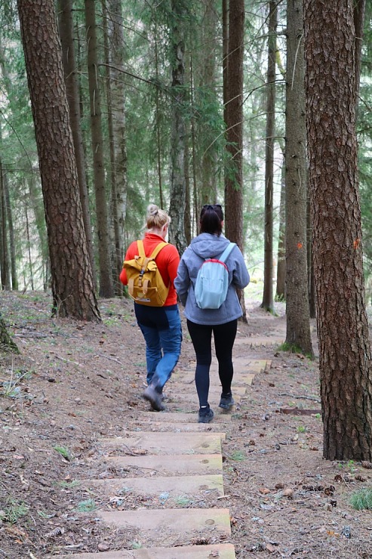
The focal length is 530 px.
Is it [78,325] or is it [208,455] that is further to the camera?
[78,325]

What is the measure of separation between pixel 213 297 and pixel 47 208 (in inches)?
175

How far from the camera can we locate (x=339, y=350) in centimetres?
386

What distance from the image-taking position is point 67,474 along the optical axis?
3809mm

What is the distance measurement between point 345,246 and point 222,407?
270cm

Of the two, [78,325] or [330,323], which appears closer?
[330,323]

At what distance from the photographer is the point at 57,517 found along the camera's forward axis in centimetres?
320

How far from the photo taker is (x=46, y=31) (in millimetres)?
8031

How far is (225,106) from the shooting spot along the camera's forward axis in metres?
12.4

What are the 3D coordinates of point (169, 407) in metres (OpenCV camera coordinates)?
(-0.19, 1.49, 6.15)

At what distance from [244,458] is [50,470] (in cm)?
157

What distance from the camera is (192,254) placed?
530 cm

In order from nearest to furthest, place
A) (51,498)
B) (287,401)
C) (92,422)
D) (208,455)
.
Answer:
(51,498), (208,455), (92,422), (287,401)

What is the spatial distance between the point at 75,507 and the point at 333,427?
194 cm

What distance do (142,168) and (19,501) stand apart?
18506mm

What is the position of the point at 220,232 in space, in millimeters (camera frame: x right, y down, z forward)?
(352, -479, 5348)

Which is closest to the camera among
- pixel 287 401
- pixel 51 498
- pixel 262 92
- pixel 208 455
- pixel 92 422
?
pixel 51 498

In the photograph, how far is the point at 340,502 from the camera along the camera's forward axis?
3293 millimetres

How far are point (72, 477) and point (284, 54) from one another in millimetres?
19329

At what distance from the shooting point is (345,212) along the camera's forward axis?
12.4 feet

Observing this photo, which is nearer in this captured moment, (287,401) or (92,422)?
(92,422)

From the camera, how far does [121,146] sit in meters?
14.8

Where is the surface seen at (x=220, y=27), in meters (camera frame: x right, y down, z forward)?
(1.05, -7.65, 16.02)
